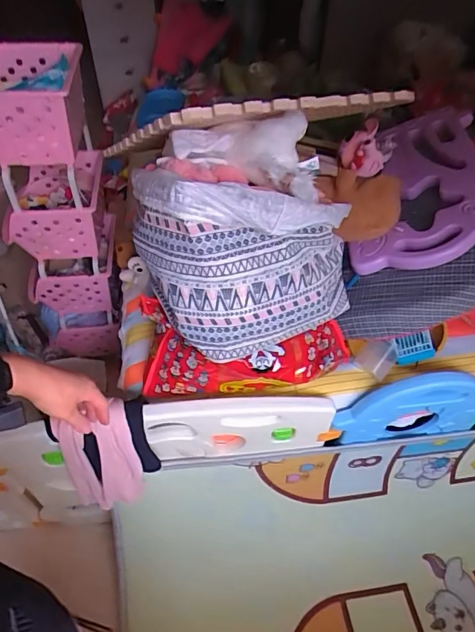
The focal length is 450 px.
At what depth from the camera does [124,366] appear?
1.082 meters

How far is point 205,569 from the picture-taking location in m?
1.218

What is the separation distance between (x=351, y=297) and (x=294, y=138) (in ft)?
1.344

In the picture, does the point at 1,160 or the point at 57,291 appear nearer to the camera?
the point at 1,160

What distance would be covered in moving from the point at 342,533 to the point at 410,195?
0.918 m

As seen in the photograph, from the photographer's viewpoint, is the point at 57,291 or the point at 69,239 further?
the point at 57,291

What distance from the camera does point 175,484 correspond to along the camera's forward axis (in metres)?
1.289

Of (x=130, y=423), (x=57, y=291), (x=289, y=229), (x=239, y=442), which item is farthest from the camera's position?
(x=57, y=291)

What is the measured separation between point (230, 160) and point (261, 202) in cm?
15.1

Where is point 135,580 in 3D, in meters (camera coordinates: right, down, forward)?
(-0.269, 0.700, 1.188)

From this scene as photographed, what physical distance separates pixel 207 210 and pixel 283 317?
0.257 meters

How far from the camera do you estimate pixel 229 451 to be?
1.047 metres

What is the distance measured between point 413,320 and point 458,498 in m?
0.693

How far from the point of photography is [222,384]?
3.074 feet

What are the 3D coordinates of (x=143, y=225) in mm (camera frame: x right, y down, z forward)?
(-171, -164, 814)

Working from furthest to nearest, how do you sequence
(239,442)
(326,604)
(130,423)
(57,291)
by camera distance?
(57,291) > (326,604) > (239,442) > (130,423)

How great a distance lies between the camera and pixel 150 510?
1.275 m

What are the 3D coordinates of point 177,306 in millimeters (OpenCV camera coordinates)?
(-111, -17, 828)

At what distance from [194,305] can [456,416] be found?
71.0 centimetres

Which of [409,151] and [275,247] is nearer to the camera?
[275,247]

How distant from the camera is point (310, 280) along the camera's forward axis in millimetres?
835

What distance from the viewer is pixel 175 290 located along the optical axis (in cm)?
81.4

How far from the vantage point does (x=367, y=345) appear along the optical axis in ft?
3.404
